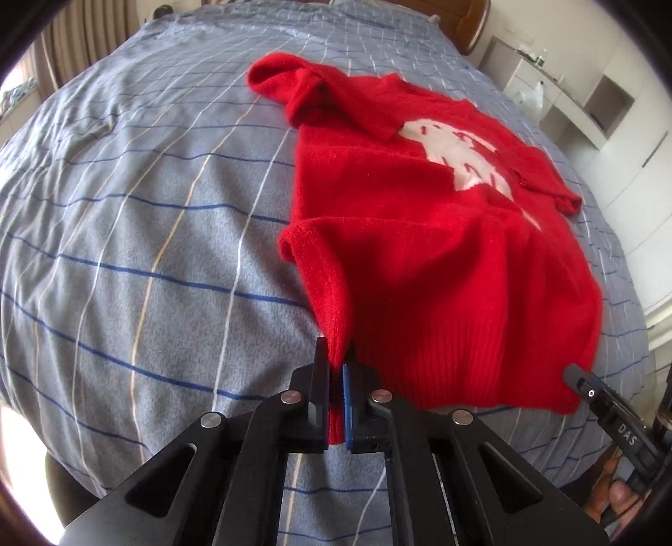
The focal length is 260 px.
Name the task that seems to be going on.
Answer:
Folding a garment on a bed
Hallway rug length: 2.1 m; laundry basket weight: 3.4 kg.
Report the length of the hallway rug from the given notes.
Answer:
The hallway rug is 2.1 m long.
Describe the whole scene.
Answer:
A black gripper pinches the edge of a red knitted sweater with a white design, which lies partly folded on a bed. The bedding is grey-blue with a grid of blue, white and yellowish lines. Curtains, a wooden headboard and white furniture are visible in the background, and part of a hand and a device marked DAS appear at the lower right.
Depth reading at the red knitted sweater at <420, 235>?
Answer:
12.0 cm.
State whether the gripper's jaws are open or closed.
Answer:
Nearly closed, pinching fabric
